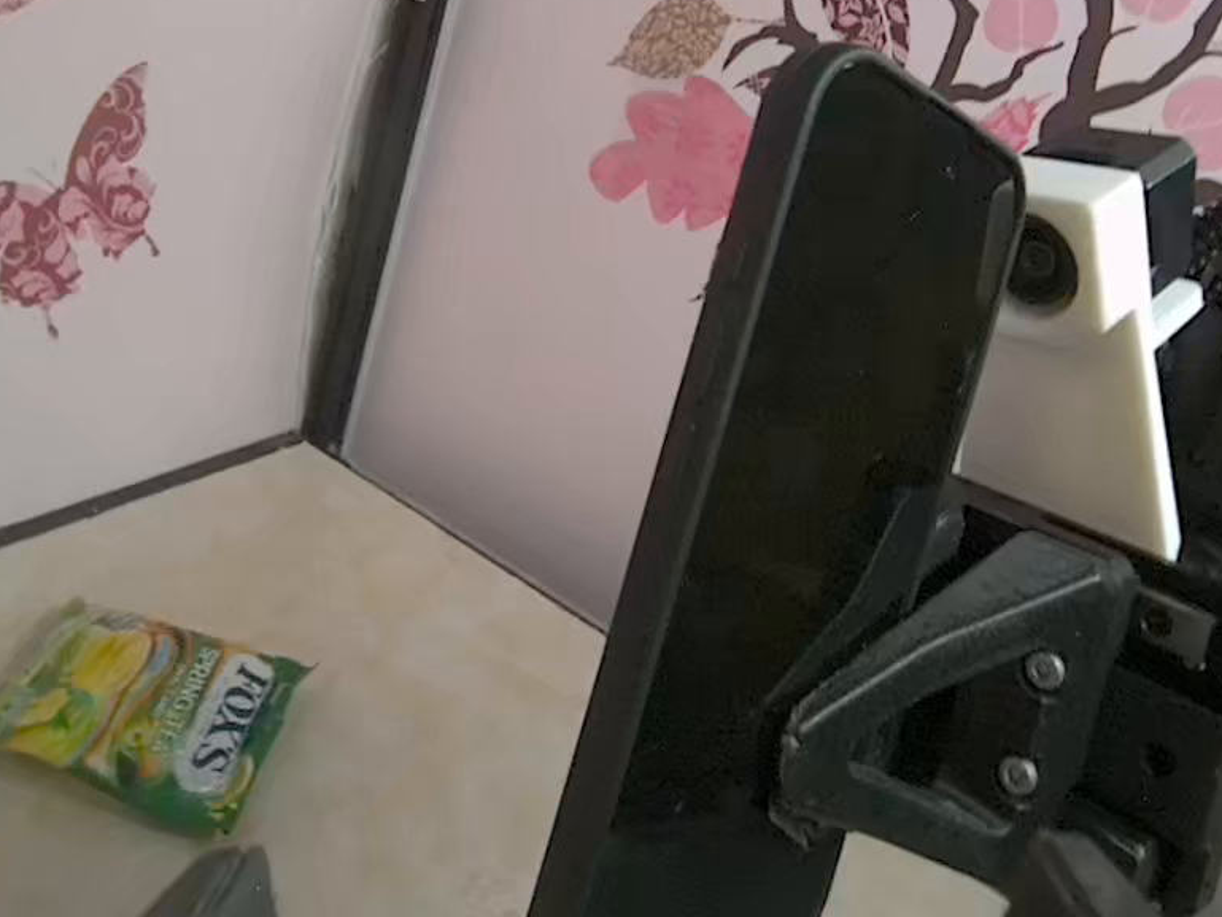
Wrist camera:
The direct distance between the case located at (795, 549) and the green-yellow snack packet located at (135, 712) works out to 20.9 inches.
The real-world width of the green-yellow snack packet is close to 3.8 inches.
Comparing how far the green-yellow snack packet and the case are from the camera, the nearer is the case.
